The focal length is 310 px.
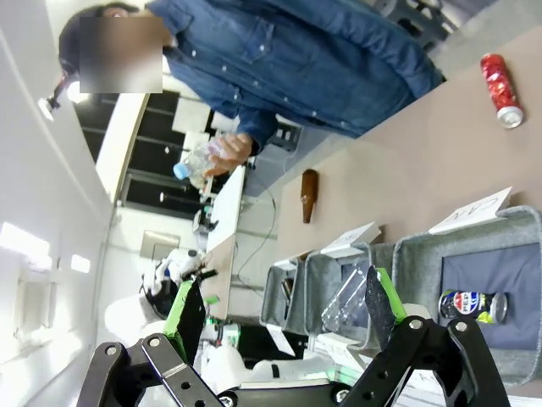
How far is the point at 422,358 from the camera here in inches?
3.51

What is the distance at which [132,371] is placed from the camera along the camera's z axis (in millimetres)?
92

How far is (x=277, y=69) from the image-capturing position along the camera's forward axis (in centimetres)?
66.5

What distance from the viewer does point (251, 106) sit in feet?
2.73

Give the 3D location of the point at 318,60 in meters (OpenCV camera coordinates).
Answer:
(0.121, -0.345, 0.637)

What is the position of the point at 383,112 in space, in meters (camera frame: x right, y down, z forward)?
(0.310, -0.264, 0.746)

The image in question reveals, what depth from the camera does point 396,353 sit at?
8.4cm

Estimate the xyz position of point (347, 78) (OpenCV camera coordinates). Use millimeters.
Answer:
(194, -317, 667)

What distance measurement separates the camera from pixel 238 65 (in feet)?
2.23

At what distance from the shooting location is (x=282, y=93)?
29.05 inches

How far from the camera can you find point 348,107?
74.7 cm

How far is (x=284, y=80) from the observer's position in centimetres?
69.5
